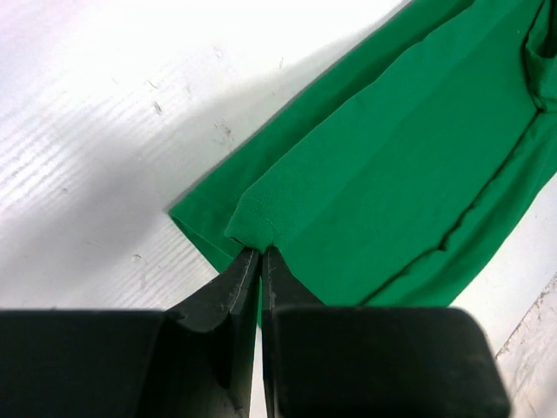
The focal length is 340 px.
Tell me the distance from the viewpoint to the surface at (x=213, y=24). Roughly 20.2 centimetres from the viewpoint.
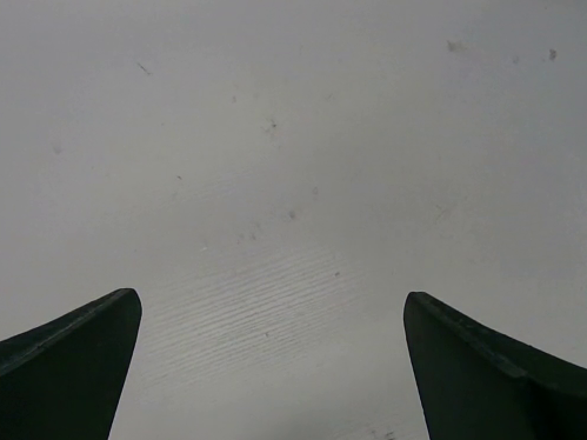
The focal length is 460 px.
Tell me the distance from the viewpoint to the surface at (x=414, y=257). Roughly 38.2 centimetres from the viewpoint.
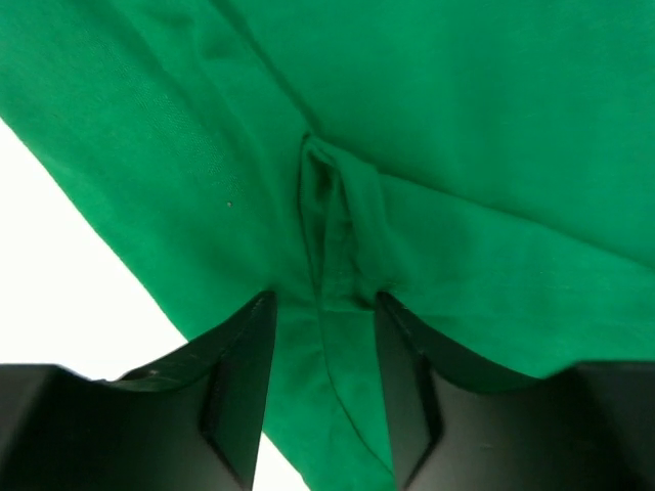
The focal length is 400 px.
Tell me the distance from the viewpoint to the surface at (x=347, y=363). Roughly 18.0 centimetres from the viewpoint.
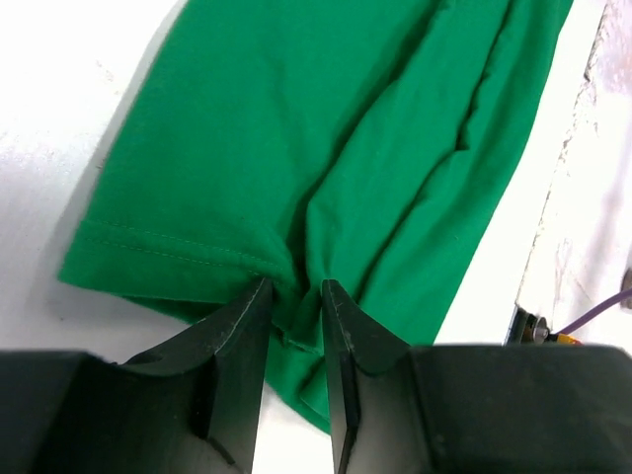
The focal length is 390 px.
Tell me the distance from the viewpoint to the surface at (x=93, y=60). Roughly 11.9 centimetres from the viewpoint.
